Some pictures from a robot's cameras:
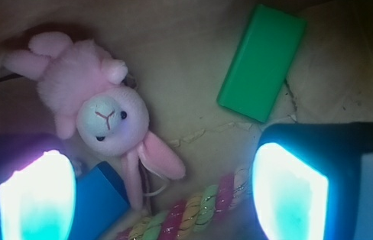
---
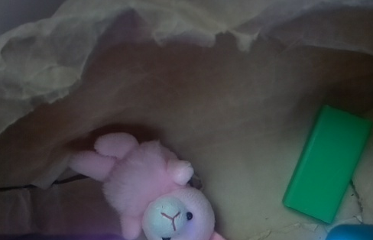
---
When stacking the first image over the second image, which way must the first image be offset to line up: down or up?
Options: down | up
down
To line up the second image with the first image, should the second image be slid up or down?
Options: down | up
up
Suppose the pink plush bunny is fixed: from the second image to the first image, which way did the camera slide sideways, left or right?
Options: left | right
right
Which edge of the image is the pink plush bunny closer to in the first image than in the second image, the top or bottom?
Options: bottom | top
top
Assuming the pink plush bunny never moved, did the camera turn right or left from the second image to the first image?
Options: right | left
right
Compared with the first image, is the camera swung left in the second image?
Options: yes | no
yes
